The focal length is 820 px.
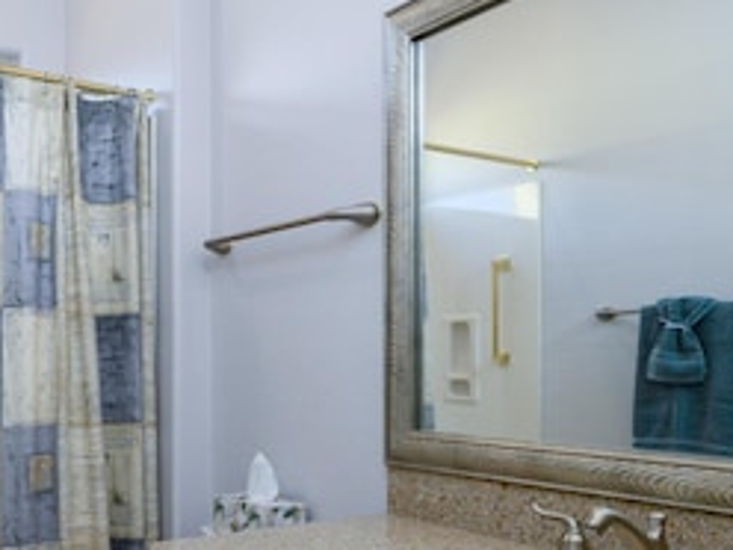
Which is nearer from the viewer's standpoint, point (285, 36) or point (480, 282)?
point (480, 282)

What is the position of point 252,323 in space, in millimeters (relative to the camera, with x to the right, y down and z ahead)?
(-321, 136, 2189)

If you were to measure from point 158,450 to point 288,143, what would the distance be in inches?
37.8

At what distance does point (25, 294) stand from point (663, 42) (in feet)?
5.20

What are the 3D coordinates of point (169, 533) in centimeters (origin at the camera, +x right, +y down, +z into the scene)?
(-58, 76, 228)

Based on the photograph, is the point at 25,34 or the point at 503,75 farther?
the point at 25,34

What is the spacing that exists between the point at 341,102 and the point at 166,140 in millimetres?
680

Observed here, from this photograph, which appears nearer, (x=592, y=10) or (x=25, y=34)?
(x=592, y=10)

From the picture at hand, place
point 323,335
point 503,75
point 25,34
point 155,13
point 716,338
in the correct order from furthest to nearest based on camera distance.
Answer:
1. point 25,34
2. point 155,13
3. point 323,335
4. point 503,75
5. point 716,338

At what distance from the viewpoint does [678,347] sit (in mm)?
1342

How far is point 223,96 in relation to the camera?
2369 mm

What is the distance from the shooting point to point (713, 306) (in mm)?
1323

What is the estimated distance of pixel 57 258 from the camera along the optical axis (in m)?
2.15

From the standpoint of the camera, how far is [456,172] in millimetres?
1687

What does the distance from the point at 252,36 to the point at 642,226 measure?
1266mm

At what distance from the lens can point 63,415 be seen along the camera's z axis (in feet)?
6.90

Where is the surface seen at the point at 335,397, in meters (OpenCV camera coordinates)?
(-0.08, 0.29, 1.90)

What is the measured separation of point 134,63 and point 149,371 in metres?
0.98

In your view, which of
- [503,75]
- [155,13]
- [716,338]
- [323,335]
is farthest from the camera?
[155,13]

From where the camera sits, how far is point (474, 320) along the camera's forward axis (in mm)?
1643

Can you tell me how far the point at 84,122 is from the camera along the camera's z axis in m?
2.28

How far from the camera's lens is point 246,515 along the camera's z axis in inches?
76.8

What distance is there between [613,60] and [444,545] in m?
0.87
